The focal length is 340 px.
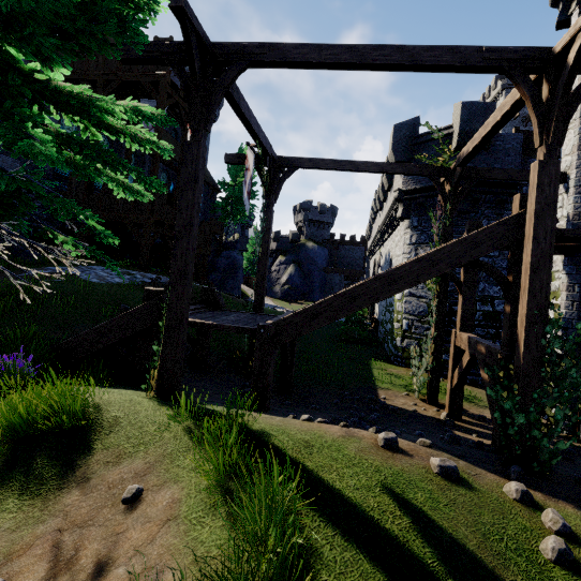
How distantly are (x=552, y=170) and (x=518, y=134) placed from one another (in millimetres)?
10542

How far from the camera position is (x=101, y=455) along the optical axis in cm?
465

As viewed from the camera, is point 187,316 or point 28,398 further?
point 187,316

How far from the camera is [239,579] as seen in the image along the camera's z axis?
2521 millimetres

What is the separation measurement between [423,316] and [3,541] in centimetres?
1483

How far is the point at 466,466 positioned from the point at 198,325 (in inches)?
224

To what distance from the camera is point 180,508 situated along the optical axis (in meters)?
3.79

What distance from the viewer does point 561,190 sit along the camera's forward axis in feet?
34.4

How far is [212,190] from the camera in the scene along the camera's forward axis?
42.3m

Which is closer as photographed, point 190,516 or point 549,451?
point 190,516

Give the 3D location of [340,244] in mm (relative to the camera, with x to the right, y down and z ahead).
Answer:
(9531, -8731, 63372)

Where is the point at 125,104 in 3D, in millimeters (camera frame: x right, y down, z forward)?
(-2026, -2321, 4245)

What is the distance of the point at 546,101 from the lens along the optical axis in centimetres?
524

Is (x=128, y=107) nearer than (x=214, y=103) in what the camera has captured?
Yes

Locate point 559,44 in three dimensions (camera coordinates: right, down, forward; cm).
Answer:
(426, -390, 495)

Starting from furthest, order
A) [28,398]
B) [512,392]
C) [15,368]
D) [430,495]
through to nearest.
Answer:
[15,368]
[512,392]
[28,398]
[430,495]

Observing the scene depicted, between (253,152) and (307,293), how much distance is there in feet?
146

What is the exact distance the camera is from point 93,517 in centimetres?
387

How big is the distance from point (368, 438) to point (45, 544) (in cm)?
384

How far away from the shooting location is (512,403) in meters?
5.41

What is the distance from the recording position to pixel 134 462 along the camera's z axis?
4496mm

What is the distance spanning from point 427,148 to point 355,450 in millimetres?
14684

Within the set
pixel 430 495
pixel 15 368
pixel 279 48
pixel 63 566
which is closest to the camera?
pixel 63 566
